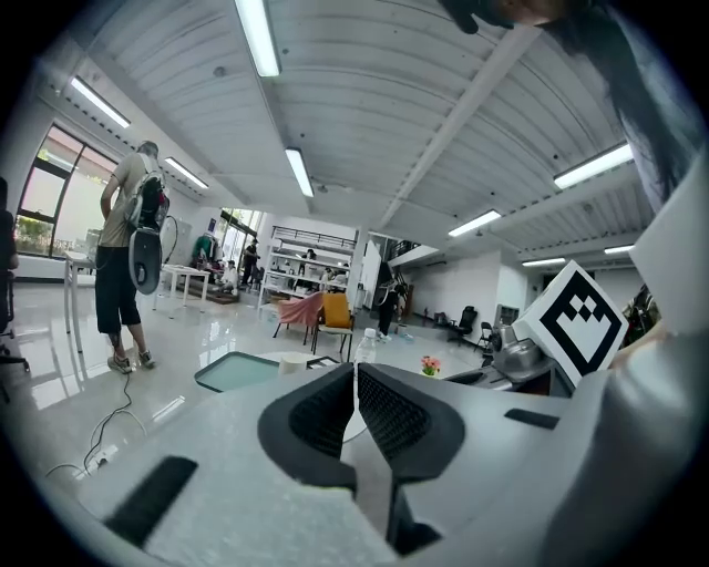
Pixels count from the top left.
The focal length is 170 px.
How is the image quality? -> The room is brightly lit, but the fisheye lens bends the view and darkens the corners.
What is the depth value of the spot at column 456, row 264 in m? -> 5.17 m.
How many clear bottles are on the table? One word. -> One
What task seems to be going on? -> A gripper is being held over a table with items such as a bottle and a tray, perhaps about to pick something up.
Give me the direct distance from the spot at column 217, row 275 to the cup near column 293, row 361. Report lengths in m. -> 5.30 m.
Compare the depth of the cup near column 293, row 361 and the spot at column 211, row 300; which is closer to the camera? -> The cup near column 293, row 361.
